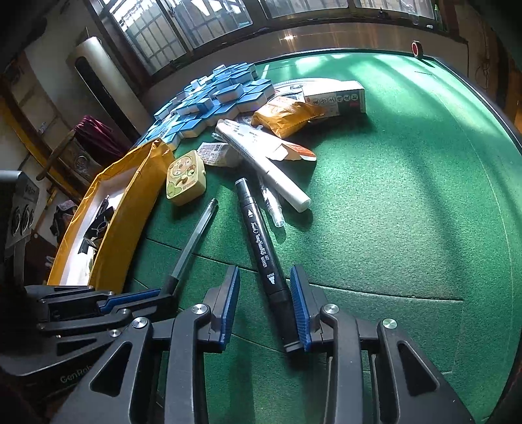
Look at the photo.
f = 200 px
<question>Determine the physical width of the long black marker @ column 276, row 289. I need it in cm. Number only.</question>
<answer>1.4</answer>
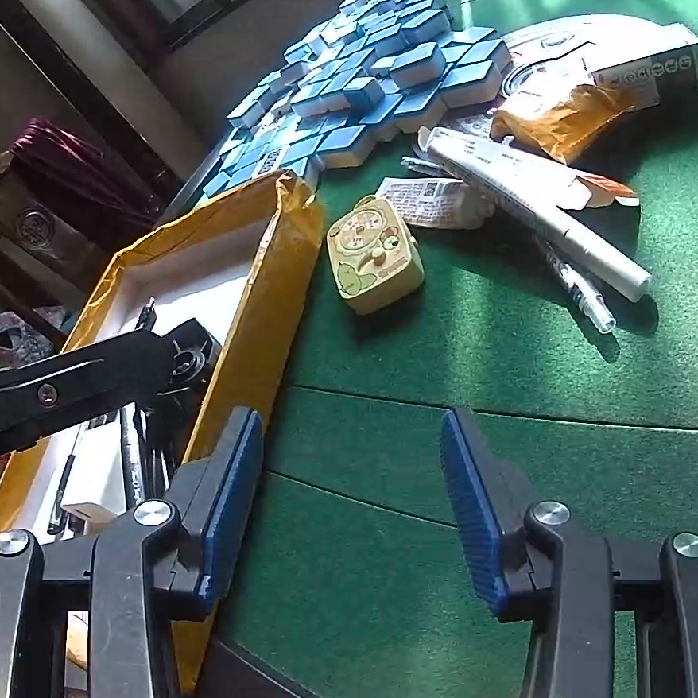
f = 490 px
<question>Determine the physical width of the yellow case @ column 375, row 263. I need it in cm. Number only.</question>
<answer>4.7</answer>
